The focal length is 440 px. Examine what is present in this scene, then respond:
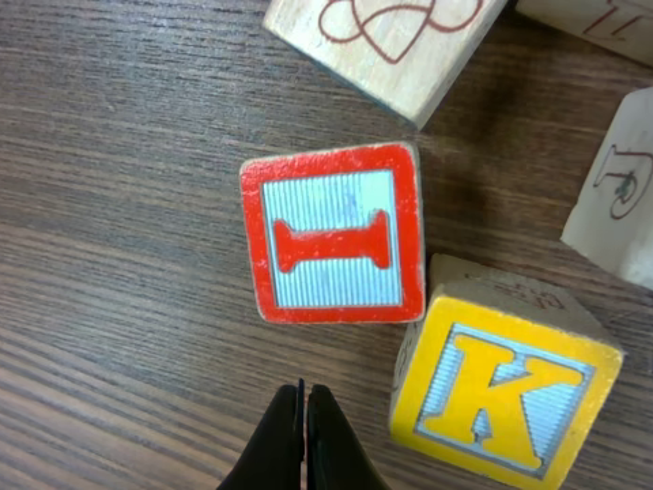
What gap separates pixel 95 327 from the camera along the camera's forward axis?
0.127m

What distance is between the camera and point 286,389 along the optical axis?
0.088m

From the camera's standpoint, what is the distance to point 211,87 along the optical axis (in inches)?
4.08

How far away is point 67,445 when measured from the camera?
14.0 cm

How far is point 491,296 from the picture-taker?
7.7 centimetres

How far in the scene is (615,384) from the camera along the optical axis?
98 millimetres

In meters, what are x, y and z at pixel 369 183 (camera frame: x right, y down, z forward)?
(0.007, -0.010, 0.071)

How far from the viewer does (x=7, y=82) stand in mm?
116

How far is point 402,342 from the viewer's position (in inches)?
4.22

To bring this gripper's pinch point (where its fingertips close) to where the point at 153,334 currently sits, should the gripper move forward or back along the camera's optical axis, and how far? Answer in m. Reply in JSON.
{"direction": "forward", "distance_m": 0.028}

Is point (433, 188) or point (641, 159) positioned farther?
point (433, 188)

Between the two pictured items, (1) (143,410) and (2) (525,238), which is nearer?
(2) (525,238)

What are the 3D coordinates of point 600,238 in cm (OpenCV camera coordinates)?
(4.6, -0.1, 7.6)

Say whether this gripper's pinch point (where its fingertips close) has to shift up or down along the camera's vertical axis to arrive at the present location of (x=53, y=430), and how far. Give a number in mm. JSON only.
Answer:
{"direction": "down", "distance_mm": 27}

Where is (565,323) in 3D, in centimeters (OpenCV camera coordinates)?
(3.8, 1.3, 7.3)

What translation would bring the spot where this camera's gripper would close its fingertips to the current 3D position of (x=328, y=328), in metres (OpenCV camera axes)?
(0.005, -0.014, 0.016)

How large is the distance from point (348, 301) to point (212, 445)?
79 millimetres

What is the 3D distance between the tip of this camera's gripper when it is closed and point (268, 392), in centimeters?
2.7

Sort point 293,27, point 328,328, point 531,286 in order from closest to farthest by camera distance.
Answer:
point 293,27 < point 531,286 < point 328,328

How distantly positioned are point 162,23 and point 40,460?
146 millimetres

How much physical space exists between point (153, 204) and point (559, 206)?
0.315 ft

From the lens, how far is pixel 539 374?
72 millimetres

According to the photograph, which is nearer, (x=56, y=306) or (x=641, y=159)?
(x=641, y=159)

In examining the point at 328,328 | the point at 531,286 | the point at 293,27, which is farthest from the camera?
the point at 328,328

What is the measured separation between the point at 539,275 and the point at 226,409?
8.8cm

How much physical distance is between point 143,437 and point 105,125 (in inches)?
3.63

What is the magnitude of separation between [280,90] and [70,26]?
0.193 ft
